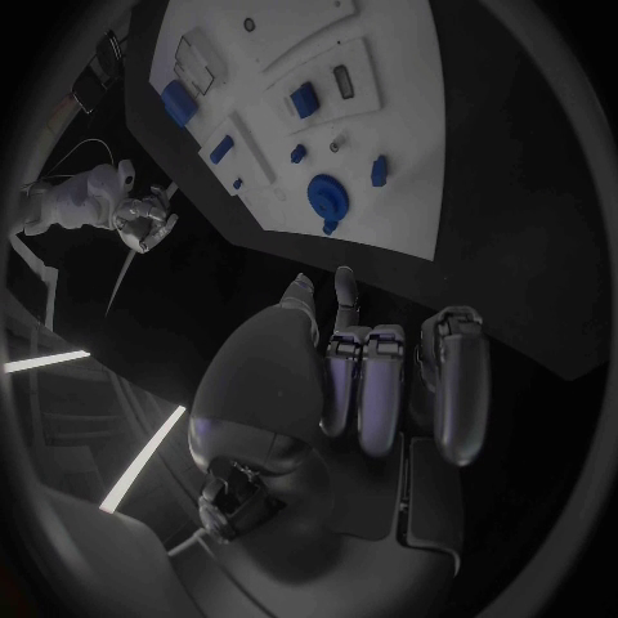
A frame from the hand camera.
pixel [419, 200] camera range	15.4 cm
pixel [268, 240] vs pixel [359, 182] farther	Pixel [268, 240]
depth reading for pixel [318, 189]	21.1 cm
nearest pick (pixel [292, 171], pixel [243, 188])	Pixel [292, 171]
sensor-to-pixel [443, 252] distance	19.1 cm
measured distance pixel [243, 188] to pixel [268, 240]	19.4 cm
distance from pixel [292, 171] to pixel [443, 252]	22.9 cm
